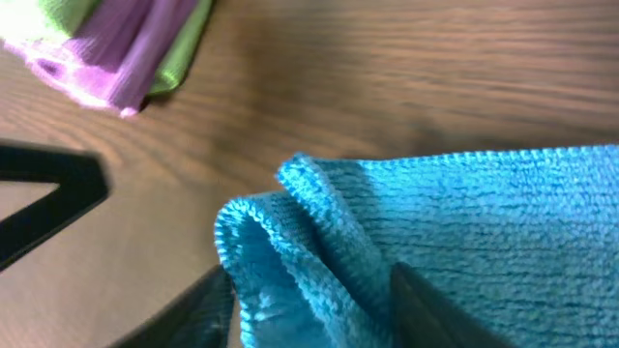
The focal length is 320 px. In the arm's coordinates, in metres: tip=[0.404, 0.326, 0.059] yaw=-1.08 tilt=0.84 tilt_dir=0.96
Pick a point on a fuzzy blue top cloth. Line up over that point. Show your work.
Fuzzy blue top cloth: at (497, 218)
Where the gripper would land: (305, 287)
Gap right in the picture ≈ 0.057 m
Gap up in the picture ≈ 0.025 m
Picture right, in the arm's axes = (cos(yaw), sin(yaw)) = (cos(-1.08), sin(-1.08)) = (0.471, -0.882)
Picture up, in the arm's axes = (-sin(yaw), cos(yaw)) = (0.882, 0.471)
Move = gap right × picture right + gap up × picture up = 0.057 × (0.471, -0.882) + 0.025 × (0.882, 0.471) = (0.049, -0.038) m
Target = tip + move = (0.404, 0.326) + (0.049, -0.038) = (0.453, 0.288) m
Length of the move = √(0.049² + (-0.038)²) = 0.062 m
Lined up before moving (within 0.02 m)? 0.062 ≥ 0.02, so no
